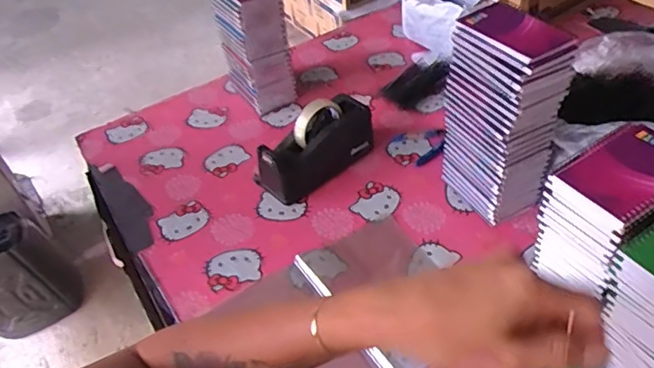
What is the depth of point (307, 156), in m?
0.850
